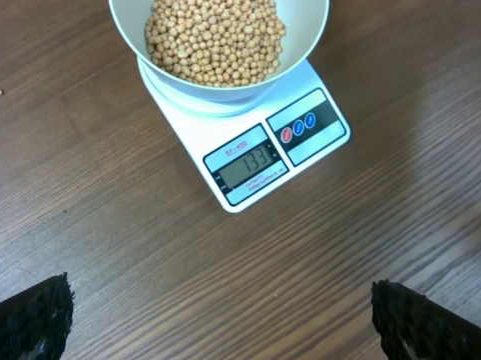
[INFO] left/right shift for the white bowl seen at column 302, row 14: 6 cm to the right
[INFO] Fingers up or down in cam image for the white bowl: up
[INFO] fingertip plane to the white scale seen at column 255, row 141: 23 cm
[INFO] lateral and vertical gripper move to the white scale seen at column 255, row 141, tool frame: 2 cm to the right; 3 cm down
